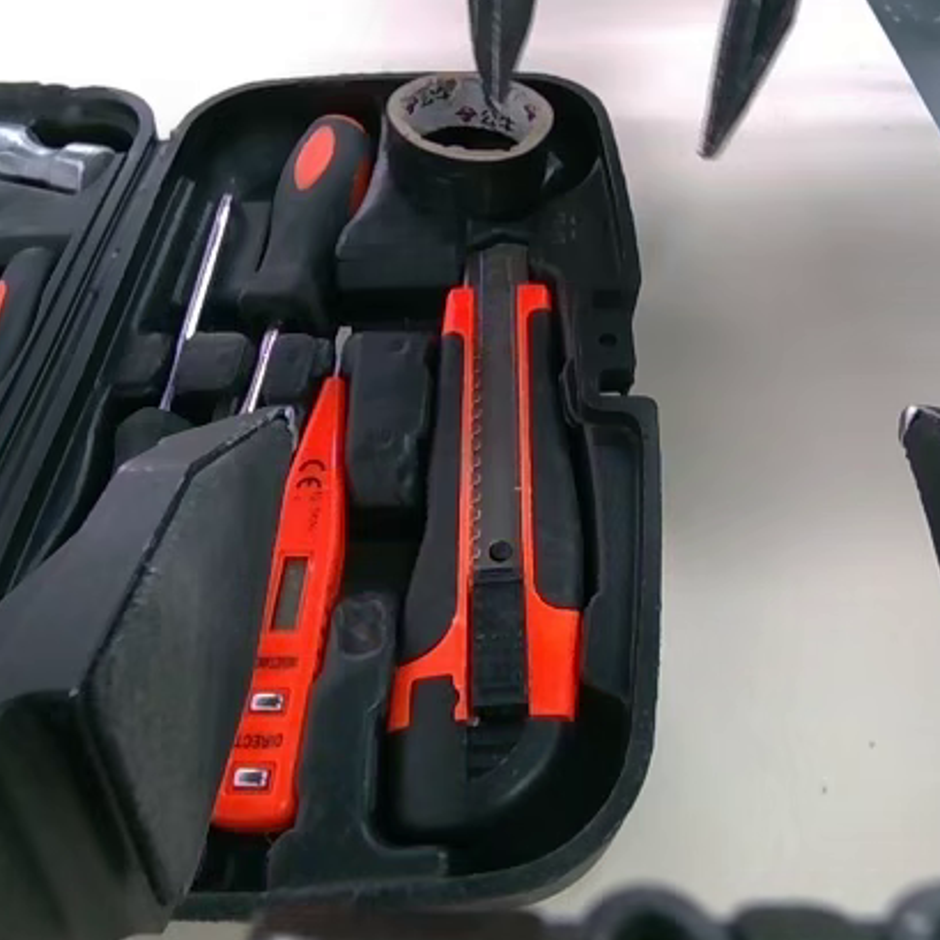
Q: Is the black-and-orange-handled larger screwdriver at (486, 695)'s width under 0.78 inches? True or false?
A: False
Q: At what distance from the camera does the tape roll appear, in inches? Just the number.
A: 10.2
